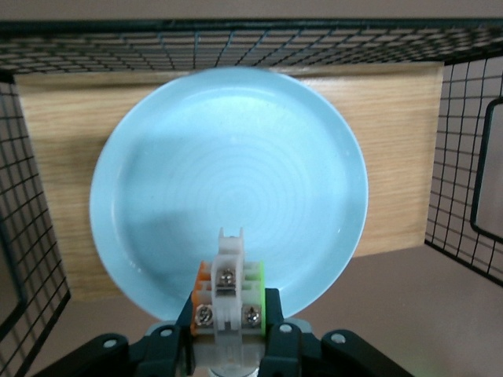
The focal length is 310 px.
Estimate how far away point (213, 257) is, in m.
0.223
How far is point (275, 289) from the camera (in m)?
0.158
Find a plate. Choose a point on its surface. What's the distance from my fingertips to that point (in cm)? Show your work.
Where the fingertips would meet: at (234, 306), depth ~ 16.4 cm
Plate: at (231, 149), depth ~ 20.6 cm
Ahead = object depth - fingertip depth = 20.6 - 16.4 = 4.2 cm
Right of the fingertips ~ -0.5 cm
Down from the fingertips ~ -9.1 cm
Distance = sqrt(ahead**2 + right**2 + down**2) = sqrt(4.2**2 + (-0.5)**2 + (-9.1)**2) = 10.0 cm
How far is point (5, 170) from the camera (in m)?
0.177
